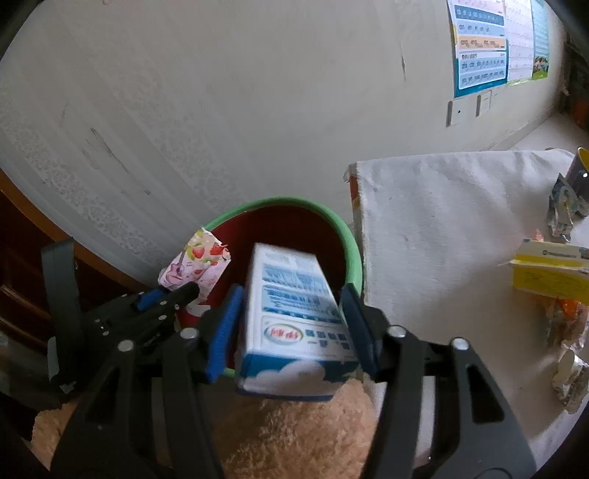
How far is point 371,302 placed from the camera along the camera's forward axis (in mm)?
214

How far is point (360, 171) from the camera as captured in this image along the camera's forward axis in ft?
1.030

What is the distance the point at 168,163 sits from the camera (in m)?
0.359

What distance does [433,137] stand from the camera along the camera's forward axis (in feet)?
1.698

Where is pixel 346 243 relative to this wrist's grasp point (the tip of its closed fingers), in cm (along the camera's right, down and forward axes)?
(5.4, -2.4, 10.1)

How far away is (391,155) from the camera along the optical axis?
520 mm

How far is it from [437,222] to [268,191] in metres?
0.350

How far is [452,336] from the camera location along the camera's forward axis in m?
0.164

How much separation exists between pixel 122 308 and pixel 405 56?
0.620 metres

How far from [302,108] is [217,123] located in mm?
153

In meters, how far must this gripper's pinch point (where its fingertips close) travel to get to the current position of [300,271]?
0.019

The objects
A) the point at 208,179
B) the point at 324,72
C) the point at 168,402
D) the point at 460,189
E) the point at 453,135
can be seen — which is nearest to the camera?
the point at 168,402

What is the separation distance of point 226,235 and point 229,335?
26.8 centimetres

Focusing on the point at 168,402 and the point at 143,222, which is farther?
the point at 143,222

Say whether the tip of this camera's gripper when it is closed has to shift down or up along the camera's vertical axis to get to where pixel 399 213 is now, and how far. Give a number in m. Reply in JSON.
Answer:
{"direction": "up", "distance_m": 0.059}

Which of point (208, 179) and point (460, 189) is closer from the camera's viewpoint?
point (460, 189)

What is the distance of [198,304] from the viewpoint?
218mm

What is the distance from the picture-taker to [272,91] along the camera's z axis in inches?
12.97

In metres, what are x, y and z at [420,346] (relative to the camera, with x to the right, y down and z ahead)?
(0.045, 0.041, 0.063)

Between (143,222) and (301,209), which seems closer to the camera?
(301,209)

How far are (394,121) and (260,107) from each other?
12.37 inches

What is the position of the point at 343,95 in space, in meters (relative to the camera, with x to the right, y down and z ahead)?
(0.096, -0.259, 0.370)

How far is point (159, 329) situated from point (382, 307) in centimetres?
20.2

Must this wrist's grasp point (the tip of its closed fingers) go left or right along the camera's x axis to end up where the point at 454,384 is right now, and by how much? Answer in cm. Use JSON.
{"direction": "right", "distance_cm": 5.0}

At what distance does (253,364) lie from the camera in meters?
0.075

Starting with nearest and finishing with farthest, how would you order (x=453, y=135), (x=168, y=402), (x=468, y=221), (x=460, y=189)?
1. (x=168, y=402)
2. (x=468, y=221)
3. (x=460, y=189)
4. (x=453, y=135)

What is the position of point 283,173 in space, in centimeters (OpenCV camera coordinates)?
(-2.0, -12.1, 46.5)
